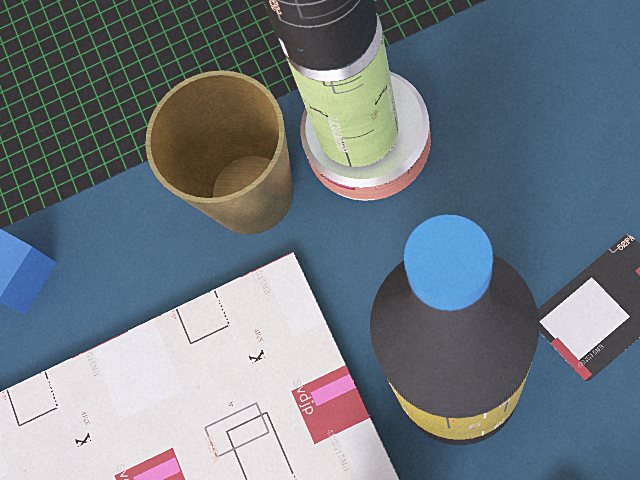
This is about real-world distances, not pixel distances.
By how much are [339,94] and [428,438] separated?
22.7 centimetres

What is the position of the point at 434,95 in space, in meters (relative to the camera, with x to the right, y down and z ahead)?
(0.079, -0.100, 0.678)

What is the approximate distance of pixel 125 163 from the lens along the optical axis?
1.620 m

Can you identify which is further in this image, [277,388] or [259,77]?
[259,77]

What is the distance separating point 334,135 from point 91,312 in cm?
21.7

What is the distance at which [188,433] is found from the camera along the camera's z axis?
62.3cm

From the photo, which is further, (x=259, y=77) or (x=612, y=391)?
(x=259, y=77)

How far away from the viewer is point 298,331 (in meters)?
0.631

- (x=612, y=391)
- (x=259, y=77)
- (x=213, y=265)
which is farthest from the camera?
(x=259, y=77)

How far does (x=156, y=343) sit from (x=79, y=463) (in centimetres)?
9.0

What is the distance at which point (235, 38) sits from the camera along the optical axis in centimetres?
165.6

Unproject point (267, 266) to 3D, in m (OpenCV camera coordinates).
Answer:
(-0.035, 0.017, 0.647)

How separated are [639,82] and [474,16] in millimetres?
122

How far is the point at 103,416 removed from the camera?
0.634 metres

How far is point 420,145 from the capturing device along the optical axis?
634mm

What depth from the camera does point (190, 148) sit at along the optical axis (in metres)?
0.635

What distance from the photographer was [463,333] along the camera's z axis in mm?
386
